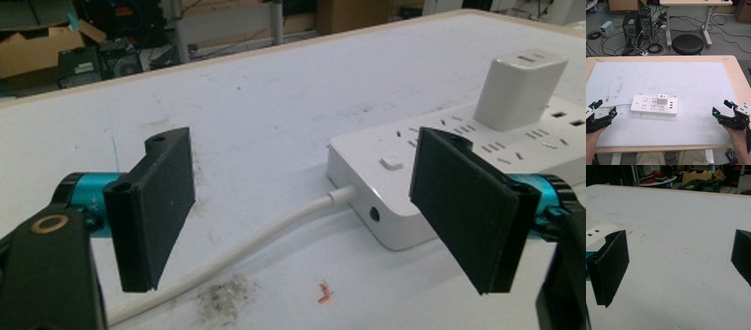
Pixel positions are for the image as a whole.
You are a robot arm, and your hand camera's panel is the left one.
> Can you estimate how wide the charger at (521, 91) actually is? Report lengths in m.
0.050 meters
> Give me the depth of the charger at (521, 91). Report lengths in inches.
9.0 inches
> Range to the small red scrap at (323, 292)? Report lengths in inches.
7.0 inches
